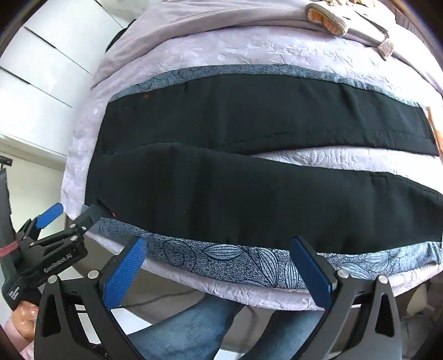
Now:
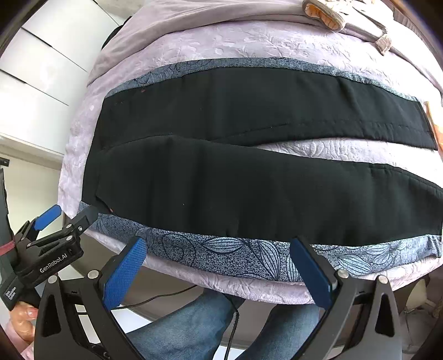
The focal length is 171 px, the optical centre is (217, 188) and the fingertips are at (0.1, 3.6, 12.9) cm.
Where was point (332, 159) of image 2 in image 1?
[332, 168]
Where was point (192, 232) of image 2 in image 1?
[193, 239]
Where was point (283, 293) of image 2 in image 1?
[281, 299]
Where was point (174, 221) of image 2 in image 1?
[176, 228]
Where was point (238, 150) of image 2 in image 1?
[240, 159]
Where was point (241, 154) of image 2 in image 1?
[243, 163]
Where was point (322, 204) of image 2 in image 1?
[322, 213]
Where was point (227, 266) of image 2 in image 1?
[227, 273]
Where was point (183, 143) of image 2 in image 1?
[185, 151]
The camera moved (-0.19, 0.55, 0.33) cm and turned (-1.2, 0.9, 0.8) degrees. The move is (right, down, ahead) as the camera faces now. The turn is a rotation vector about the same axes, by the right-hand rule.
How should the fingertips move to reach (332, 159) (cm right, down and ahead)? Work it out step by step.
Same point in image 1: (332, 168)
Lens distortion: too large to triangulate
Depth by eye ~ 19.7 cm
Right of the camera ~ 16.0 cm
Down from the camera ~ -4.1 cm
From the fingertips = (right, down, depth) - fingertips = (16.0, -4.1, 19.7) - (0.1, 3.6, 12.9) = (15.9, -7.7, 6.8) cm
Between the fingers? no
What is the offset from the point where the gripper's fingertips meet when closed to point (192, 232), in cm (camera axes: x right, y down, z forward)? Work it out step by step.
Same point in image 1: (193, 239)
Lens distortion: small
With the camera's turn undone = (193, 239) rotated by (1.2, -0.9, -0.8) degrees = (191, 236)
Parallax in y = 236 - 232 = 4 px, too small to triangulate
Depth by eye ~ 21.2 cm
Right of the camera ~ -3.2 cm
Down from the camera ~ 5.6 cm
From the fingertips = (right, down, depth) - fingertips = (-3.2, 5.6, 21.2) - (0.1, 3.6, 12.9) = (-3.3, 2.0, 8.3) cm
Between the fingers? no
